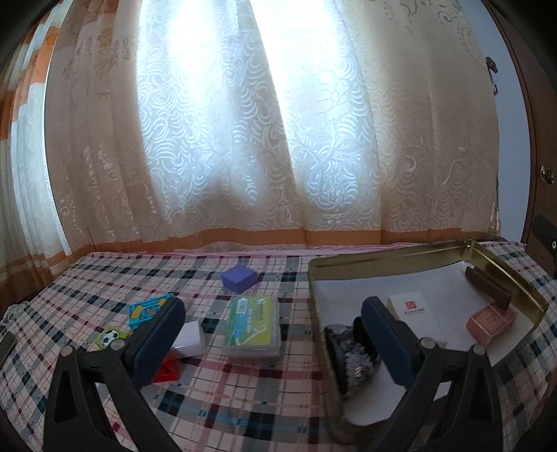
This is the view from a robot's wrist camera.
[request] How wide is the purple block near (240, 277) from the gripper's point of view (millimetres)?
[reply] roughly 51 millimetres
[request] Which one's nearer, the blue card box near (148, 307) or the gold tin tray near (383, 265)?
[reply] The nearer one is the blue card box.
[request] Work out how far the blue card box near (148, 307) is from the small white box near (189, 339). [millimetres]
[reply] Roughly 74 millimetres in a straight line.
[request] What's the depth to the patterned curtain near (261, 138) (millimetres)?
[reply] That's 299 millimetres.
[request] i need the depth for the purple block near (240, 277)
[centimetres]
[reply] Roughly 28.7 centimetres.
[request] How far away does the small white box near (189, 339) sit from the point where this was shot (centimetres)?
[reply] Roughly 18.2 centimetres.
